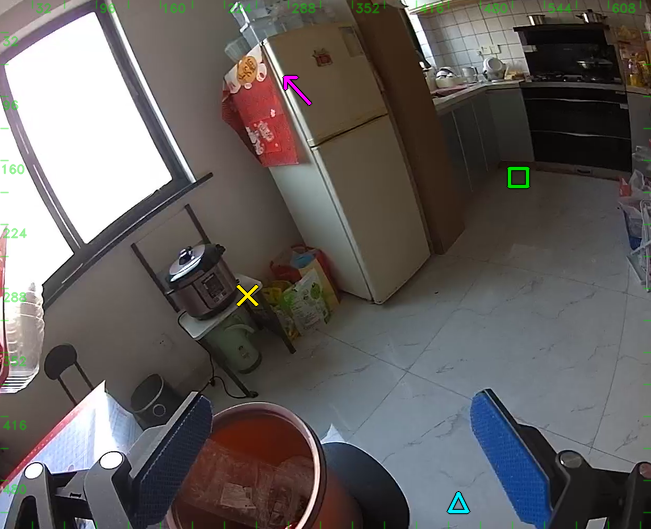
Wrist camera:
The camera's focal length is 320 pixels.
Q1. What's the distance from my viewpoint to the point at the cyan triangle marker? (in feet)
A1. It's roughly 2.3 feet from the lens.

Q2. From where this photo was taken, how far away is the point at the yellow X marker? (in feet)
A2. About 4.5 feet from the camera.

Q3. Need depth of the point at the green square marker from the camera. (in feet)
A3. Estimated at 7.5 feet.

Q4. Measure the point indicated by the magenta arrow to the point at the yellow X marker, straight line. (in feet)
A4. Estimated: 3.1 feet.

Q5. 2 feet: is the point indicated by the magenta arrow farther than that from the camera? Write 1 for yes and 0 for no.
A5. 1

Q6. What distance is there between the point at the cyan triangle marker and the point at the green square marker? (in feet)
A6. Approximately 8.1 feet.

